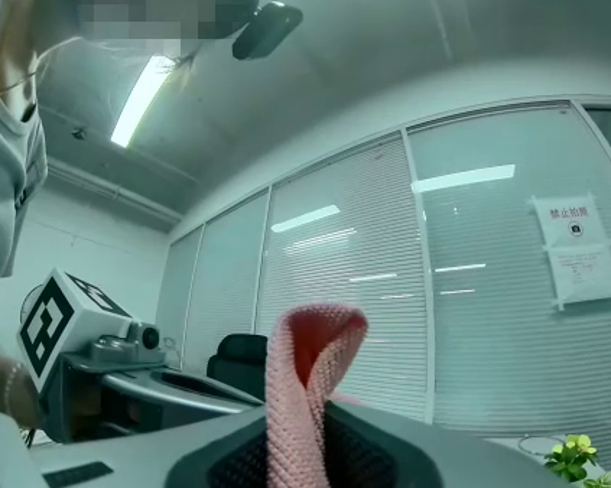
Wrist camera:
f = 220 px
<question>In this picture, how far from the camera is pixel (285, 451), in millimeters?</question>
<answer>50 millimeters, roughly.</answer>
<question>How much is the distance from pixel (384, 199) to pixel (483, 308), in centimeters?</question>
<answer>roughly 70.3 centimeters</answer>
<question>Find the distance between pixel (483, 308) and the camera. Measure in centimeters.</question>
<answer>It's 67.3 centimeters away.</answer>
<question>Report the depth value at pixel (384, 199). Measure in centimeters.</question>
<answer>112.4 centimeters, roughly.</answer>
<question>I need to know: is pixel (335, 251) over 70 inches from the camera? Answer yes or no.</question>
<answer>no</answer>
